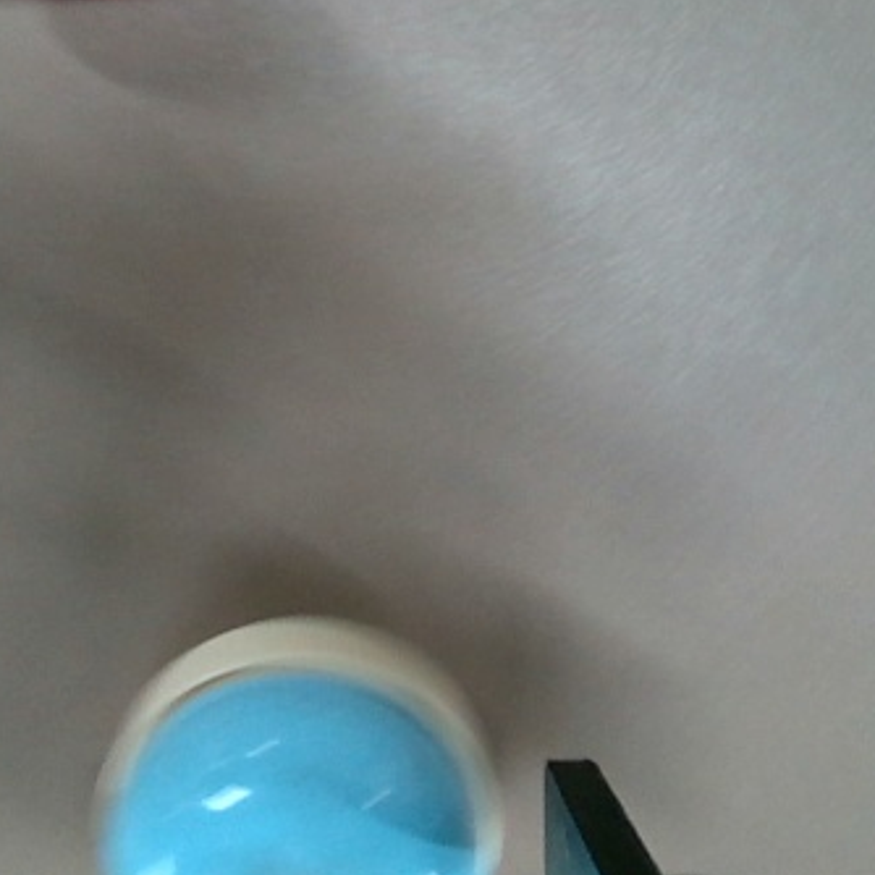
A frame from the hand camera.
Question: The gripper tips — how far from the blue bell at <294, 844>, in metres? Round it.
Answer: Close to 0.03 metres.

